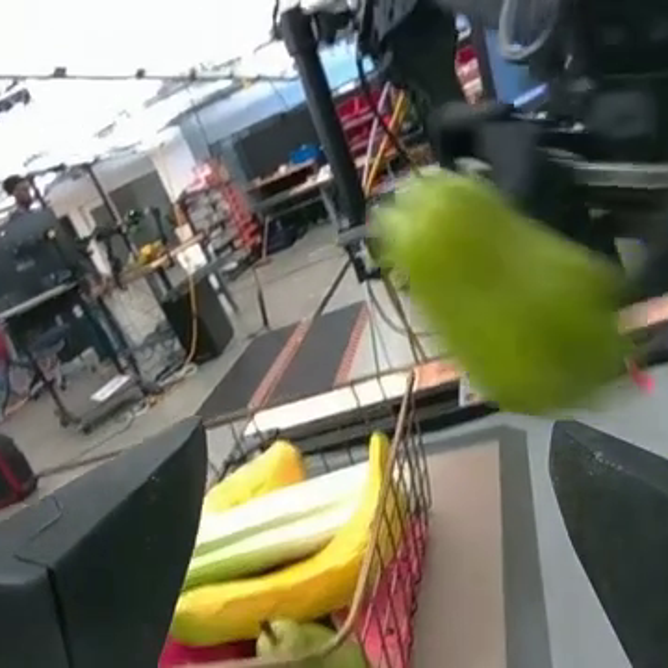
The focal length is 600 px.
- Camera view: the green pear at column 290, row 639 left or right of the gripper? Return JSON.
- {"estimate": "left"}
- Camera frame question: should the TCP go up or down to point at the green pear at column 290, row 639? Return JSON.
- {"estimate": "down"}
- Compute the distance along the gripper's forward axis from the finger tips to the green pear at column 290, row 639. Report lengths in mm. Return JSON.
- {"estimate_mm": 151}
